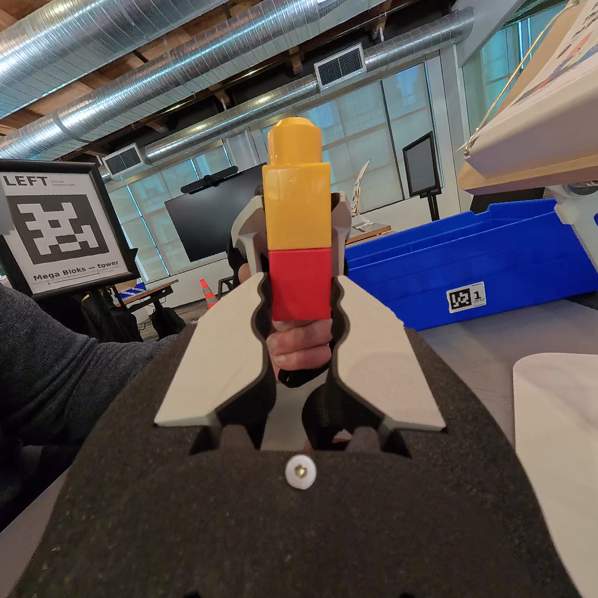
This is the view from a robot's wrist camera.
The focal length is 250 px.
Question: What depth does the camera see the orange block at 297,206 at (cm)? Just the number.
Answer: 11.9

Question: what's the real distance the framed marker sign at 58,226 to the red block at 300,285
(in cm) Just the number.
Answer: 76.8

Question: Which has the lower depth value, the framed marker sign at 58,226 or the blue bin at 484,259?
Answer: blue bin

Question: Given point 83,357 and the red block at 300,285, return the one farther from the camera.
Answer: point 83,357

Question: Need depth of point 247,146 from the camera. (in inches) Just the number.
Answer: 180.3

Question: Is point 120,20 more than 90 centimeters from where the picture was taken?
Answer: Yep.

